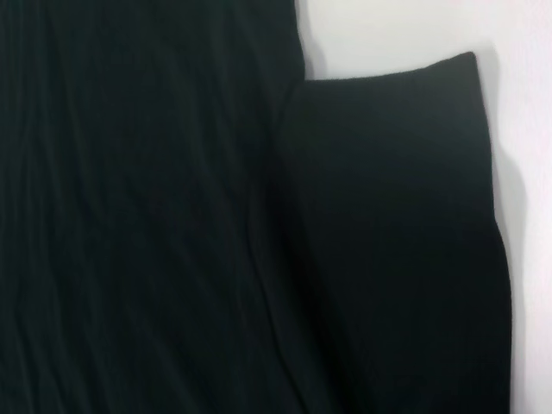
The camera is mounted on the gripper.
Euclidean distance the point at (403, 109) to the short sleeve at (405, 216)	4.7 centimetres.
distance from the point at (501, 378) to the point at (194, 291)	15.2 centimetres.
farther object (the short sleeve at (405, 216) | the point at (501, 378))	The short sleeve at (405, 216).
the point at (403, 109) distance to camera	22.3 centimetres.
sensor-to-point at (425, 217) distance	20.9 centimetres.
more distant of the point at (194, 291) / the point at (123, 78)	The point at (123, 78).
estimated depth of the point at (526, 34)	20.0 centimetres.
